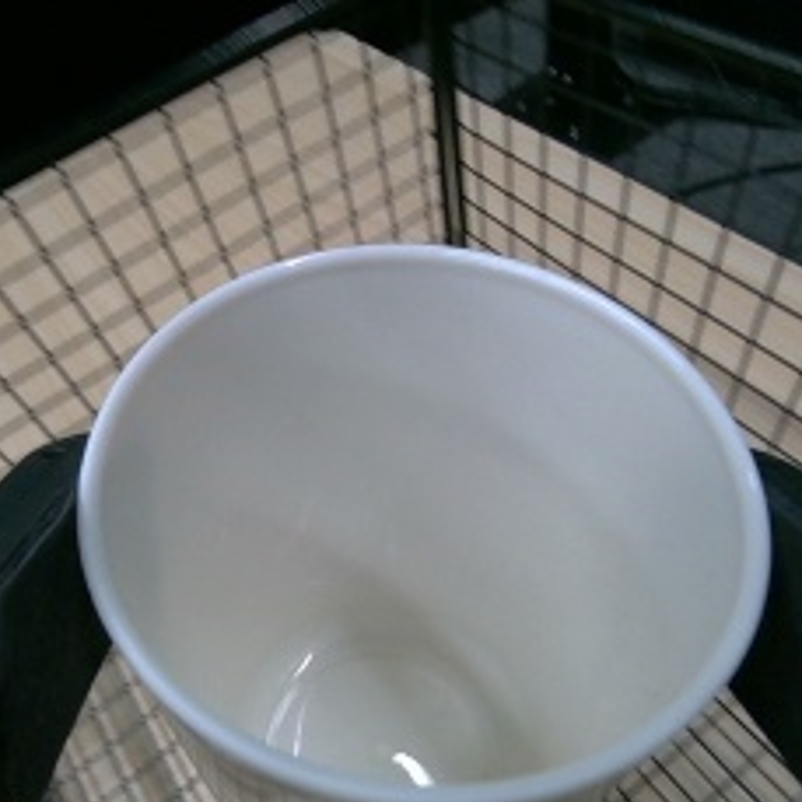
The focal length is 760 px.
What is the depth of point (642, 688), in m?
0.084
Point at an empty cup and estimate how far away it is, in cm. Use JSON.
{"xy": [422, 527], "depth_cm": 12.4}
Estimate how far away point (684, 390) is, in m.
0.080
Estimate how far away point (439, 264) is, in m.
0.089
